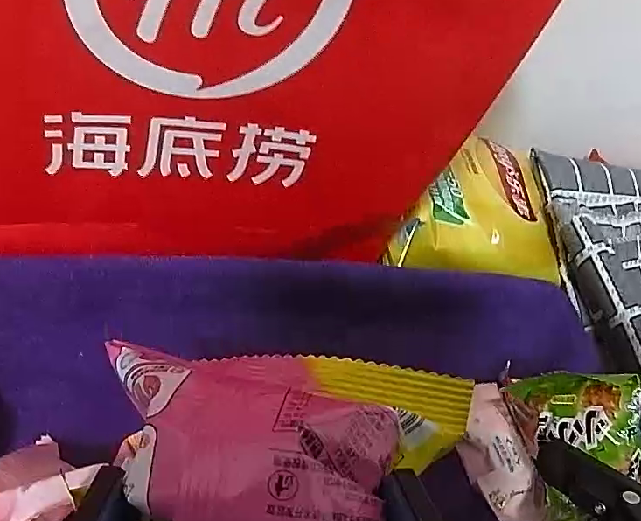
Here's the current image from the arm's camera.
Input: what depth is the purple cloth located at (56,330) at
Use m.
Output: Approx. 0.201 metres
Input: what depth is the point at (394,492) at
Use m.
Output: Approx. 0.098 metres
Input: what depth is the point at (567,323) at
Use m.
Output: Approx. 0.289 metres
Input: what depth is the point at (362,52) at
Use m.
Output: Approx. 0.168 metres
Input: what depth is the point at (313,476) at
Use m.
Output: Approx. 0.097 metres
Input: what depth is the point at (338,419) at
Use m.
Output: Approx. 0.111 metres
